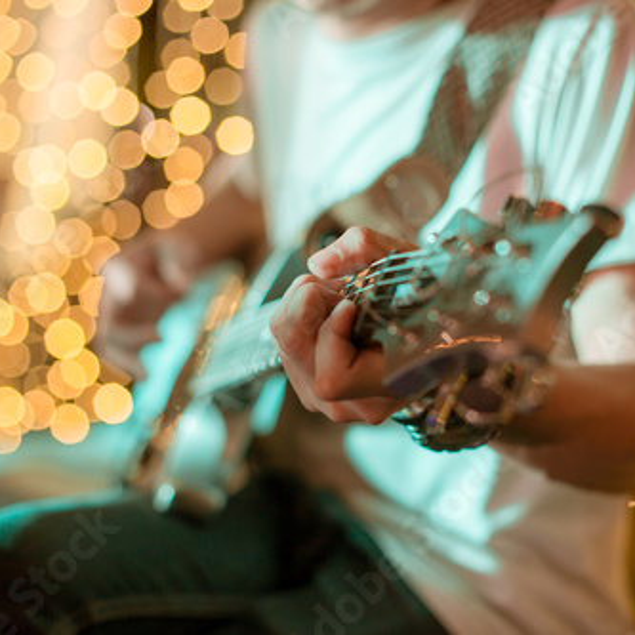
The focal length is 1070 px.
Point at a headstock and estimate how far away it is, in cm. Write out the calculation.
Location: (477, 292)
Opposite edges: (361, 338), (618, 220)
Size in pixels = √((618 − 361)² + (338 − 220)²) = 283 px
Real size ≈ 18.8 cm
Depth = focal length × real size / size in pixels = 1070 × 18.8 / 283 = 71.1 cm
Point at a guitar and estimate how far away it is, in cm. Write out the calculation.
Location: (395, 313)
Opposite edges: (132, 470), (616, 218)
Size in pixels = √((616 − 132)² + (470 − 218)²) = 546 px
Real size ≈ 38.0 cm
Depth = focal length × real size / size in pixels = 1070 × 38.0 / 546 = 74.5 cm
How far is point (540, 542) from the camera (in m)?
1.086
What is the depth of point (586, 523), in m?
1.098
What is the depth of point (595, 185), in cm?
103.4
